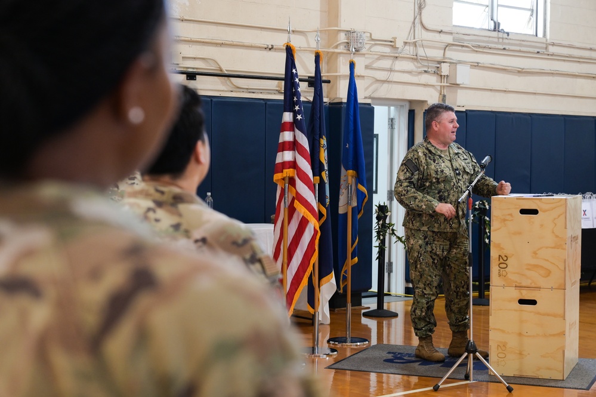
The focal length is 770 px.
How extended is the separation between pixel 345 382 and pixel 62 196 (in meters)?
4.77

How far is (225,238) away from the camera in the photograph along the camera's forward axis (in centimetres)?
157

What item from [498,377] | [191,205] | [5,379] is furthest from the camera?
[498,377]

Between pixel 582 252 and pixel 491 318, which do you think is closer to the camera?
pixel 491 318

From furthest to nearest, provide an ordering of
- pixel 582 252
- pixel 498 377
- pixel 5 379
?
pixel 582 252 → pixel 498 377 → pixel 5 379

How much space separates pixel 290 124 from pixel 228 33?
6.06 ft

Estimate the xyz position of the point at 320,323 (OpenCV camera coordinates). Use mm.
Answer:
(217, 1197, 7355)

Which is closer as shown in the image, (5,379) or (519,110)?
(5,379)

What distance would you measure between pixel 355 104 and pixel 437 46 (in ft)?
8.49

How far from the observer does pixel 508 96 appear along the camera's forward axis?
31.7 ft

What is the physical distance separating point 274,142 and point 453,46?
2789 mm

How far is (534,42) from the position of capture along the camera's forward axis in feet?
32.2

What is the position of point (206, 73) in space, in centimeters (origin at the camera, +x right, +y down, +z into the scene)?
(-87, -119, 730)

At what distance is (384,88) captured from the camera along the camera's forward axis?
28.3 feet

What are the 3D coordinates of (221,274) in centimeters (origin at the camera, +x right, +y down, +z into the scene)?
(-5, 5, 52)

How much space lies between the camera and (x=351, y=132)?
681 cm

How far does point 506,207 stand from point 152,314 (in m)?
4.98

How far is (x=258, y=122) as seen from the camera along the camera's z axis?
7.67 m

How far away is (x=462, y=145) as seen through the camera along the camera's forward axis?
9.17m

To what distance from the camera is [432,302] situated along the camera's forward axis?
5715mm

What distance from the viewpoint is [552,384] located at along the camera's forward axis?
5051 millimetres

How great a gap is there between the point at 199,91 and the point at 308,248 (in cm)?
223

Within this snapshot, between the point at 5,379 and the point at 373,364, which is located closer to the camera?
the point at 5,379
